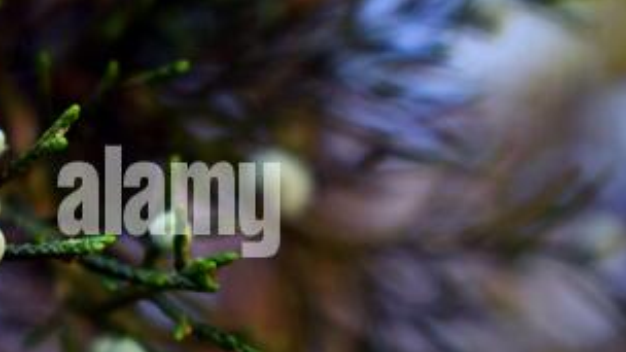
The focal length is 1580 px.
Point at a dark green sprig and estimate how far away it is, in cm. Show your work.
Pixel: (46, 141)
Edge pixels: (9, 176), (79, 110)
Size in pixels = √((79 - 9)² + (176 - 110)²) = 96 px
Physical size ≈ 1.2 cm
Distance = focal length × physical size / size in pixels = 1580 × 1.2 / 96 = 19.8 cm
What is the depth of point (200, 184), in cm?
26.5
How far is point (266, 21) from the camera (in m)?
0.282
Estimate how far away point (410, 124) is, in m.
0.294
